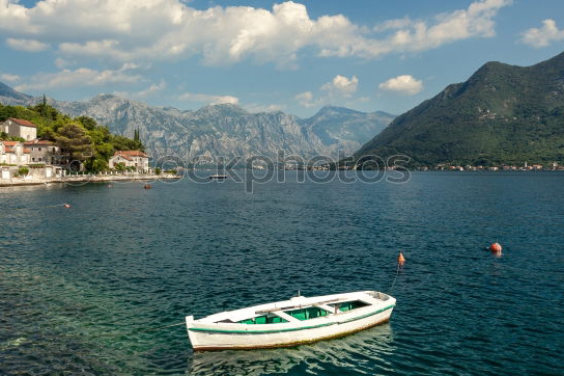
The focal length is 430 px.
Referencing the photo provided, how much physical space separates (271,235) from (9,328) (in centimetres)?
3228

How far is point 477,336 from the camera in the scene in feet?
71.6

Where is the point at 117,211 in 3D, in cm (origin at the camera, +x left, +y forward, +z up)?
(2663, 6628, -382)

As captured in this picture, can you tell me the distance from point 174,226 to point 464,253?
32074 millimetres

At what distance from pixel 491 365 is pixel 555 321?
7676 millimetres

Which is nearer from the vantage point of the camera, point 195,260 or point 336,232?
point 195,260

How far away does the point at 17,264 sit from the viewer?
99.2ft

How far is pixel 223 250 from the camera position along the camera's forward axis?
1542 inches

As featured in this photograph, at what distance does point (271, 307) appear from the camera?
68.1 feet

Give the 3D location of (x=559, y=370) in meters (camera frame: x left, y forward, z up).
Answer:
(-10.80, 18.71, -7.20)

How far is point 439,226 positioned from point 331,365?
141ft

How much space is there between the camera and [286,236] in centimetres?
4856

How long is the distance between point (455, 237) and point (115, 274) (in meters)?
36.7

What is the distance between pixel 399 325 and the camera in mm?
23175

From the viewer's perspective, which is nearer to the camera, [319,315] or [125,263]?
[319,315]

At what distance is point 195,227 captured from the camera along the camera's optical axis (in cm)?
5258

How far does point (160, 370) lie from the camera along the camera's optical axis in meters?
16.5

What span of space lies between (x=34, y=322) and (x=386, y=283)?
21.8 metres

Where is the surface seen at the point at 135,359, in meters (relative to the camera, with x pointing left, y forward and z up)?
(6.06, 17.12, -6.99)

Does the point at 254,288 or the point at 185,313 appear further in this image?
the point at 254,288

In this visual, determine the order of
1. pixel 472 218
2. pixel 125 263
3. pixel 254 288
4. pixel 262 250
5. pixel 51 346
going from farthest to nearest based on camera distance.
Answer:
pixel 472 218 > pixel 262 250 > pixel 125 263 > pixel 254 288 > pixel 51 346

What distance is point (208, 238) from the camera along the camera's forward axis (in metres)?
45.5

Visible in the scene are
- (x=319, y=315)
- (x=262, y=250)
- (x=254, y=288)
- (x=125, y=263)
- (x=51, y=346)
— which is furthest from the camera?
(x=262, y=250)
